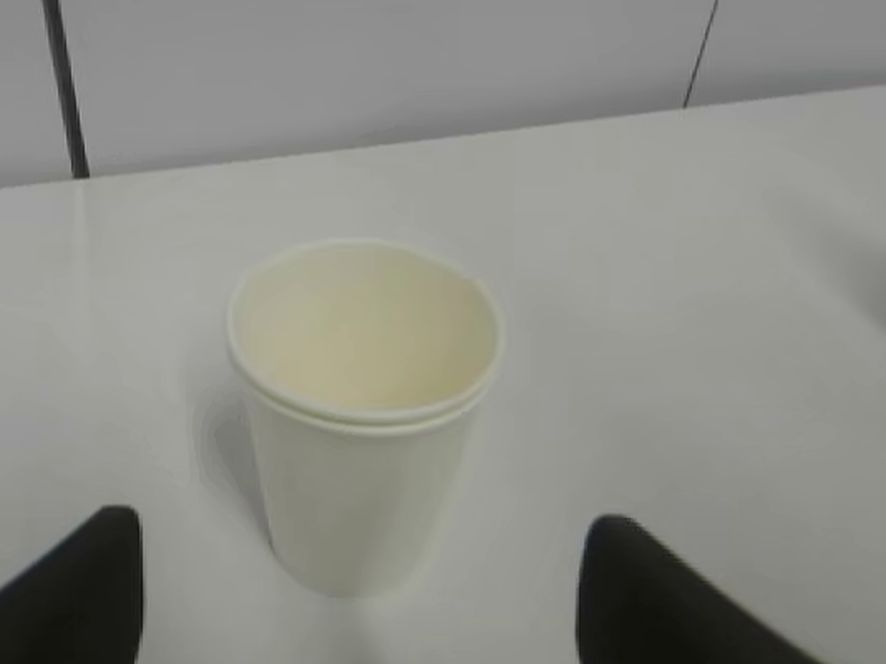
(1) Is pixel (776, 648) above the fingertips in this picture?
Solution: No
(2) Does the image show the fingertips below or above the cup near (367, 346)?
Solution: Below
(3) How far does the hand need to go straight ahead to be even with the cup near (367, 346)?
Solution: 141 mm
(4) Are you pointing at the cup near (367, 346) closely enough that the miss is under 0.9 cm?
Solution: No
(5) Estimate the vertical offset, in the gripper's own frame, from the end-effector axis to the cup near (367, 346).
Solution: Down by 21 mm
